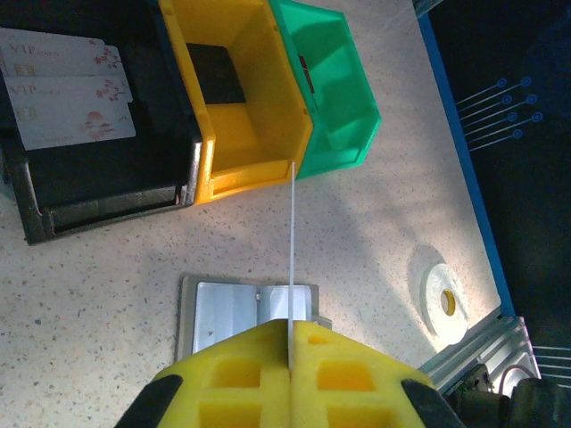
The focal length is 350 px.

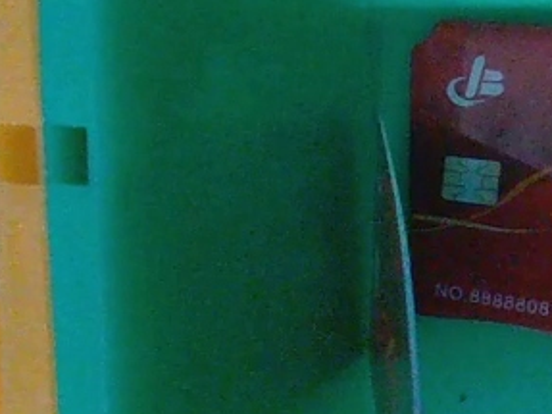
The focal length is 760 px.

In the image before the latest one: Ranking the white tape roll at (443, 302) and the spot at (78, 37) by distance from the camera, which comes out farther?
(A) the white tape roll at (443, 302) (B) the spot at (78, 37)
(A) the white tape roll at (443, 302)
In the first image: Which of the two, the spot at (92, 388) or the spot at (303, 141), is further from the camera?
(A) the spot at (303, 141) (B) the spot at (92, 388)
(A) the spot at (303, 141)
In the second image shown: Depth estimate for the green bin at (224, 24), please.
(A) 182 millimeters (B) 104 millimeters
(B) 104 millimeters
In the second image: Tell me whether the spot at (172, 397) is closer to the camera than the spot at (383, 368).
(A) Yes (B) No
(A) Yes
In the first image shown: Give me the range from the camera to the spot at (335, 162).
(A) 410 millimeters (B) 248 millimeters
(A) 410 millimeters
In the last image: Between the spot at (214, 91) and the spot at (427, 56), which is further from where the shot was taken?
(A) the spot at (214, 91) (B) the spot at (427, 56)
(B) the spot at (427, 56)
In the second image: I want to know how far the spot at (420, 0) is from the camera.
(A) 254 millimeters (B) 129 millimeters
(B) 129 millimeters
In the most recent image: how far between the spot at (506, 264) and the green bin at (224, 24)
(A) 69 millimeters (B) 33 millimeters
(A) 69 millimeters
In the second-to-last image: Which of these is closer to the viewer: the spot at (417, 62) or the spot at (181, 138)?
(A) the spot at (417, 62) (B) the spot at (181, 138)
(B) the spot at (181, 138)
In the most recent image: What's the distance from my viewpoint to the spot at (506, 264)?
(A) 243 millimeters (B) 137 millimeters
(B) 137 millimeters
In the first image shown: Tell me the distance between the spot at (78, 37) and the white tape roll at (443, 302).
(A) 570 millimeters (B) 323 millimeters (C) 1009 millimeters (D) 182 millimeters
(A) 570 millimeters
